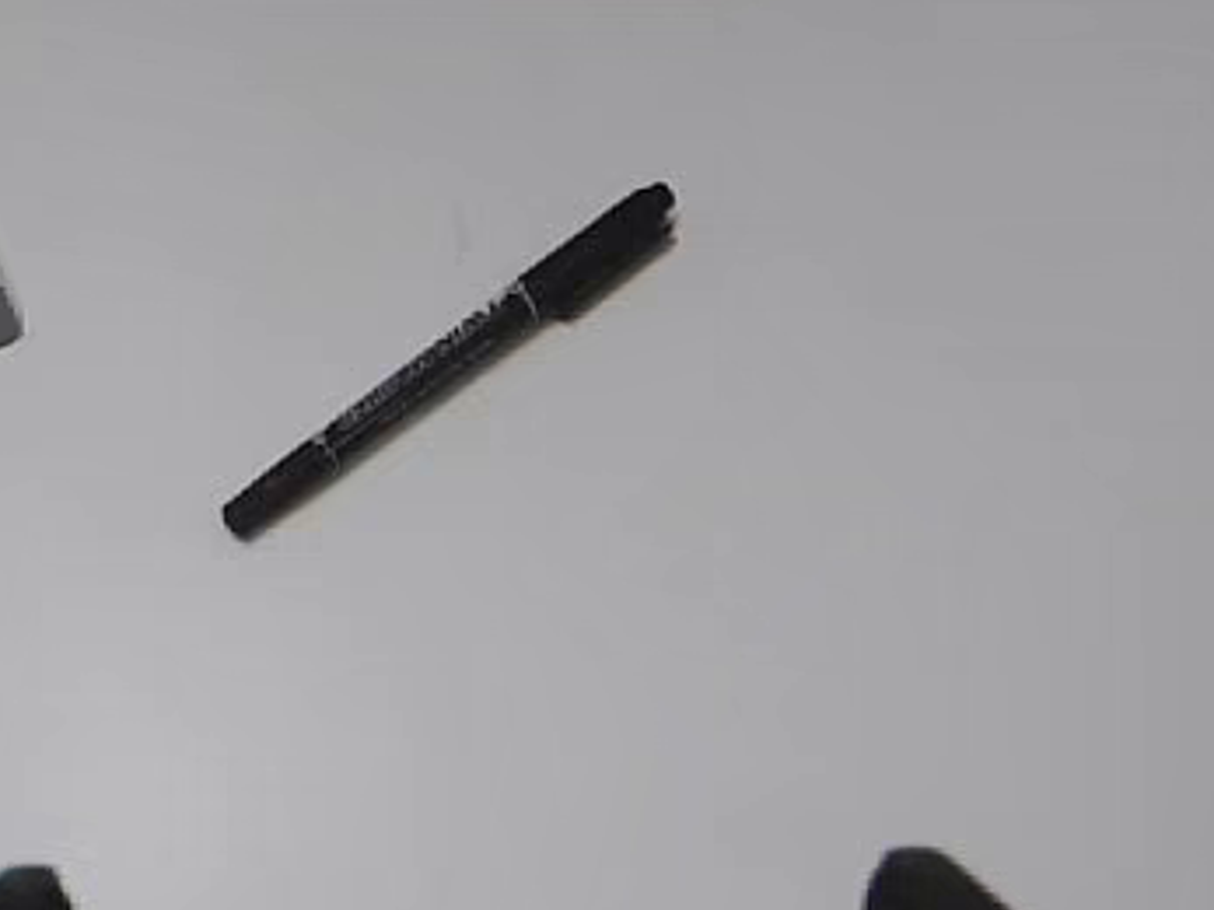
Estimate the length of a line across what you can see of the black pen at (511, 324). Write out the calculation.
Actual size: about 13.4 cm
Edges: (236, 534), (673, 201)
Size in the image = sqrt((673 - 236)^2 + (534 - 201)^2) = 549 px
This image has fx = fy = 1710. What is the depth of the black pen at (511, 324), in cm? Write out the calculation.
Depth = focal length * actual size / size in the image = 1710 * 13.4 / 549 = 41.7 cm
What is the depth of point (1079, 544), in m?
0.381
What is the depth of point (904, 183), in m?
0.429
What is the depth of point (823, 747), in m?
0.357
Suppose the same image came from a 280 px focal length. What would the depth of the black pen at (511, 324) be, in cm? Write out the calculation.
Depth = focal length * actual size / size in the image = 280 * 13.4 / 549 = 6.8 cm
